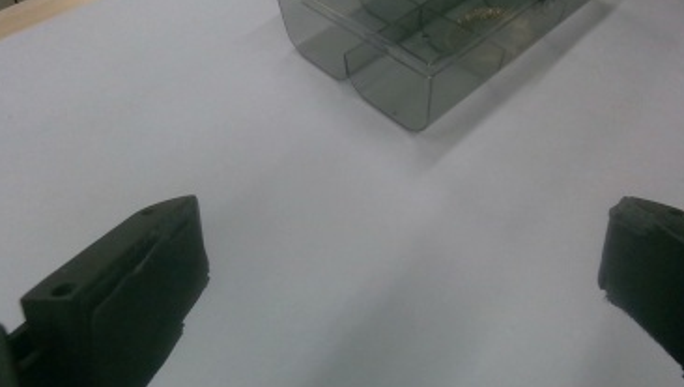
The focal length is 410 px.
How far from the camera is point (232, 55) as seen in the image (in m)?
0.28

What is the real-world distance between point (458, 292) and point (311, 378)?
69 mm

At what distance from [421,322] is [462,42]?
0.13 meters

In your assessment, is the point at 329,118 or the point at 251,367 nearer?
the point at 251,367

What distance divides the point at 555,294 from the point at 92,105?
0.28m

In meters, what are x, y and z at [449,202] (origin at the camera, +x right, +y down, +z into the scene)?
(0.052, 0.004, 0.193)

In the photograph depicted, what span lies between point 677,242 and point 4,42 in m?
0.42

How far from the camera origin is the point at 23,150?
247 mm

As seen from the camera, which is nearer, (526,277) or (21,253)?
(526,277)

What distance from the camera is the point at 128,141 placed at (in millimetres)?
242

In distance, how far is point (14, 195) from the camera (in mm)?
228

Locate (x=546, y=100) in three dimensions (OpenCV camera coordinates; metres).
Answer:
(0.116, -0.053, 0.222)

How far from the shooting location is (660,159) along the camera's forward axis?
0.631ft

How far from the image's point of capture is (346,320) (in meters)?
0.17

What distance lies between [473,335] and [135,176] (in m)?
0.19

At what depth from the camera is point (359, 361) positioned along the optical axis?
6.28 inches

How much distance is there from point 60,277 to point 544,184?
0.631 feet

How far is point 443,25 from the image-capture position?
25.7 cm

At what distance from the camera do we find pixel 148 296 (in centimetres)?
7.0

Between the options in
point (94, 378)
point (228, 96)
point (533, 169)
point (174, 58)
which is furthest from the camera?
point (174, 58)

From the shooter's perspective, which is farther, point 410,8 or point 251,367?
point 410,8

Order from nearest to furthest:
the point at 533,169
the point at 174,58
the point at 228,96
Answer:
the point at 533,169
the point at 228,96
the point at 174,58

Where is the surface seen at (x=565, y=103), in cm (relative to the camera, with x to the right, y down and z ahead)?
(12.5, -5.0, 21.9)
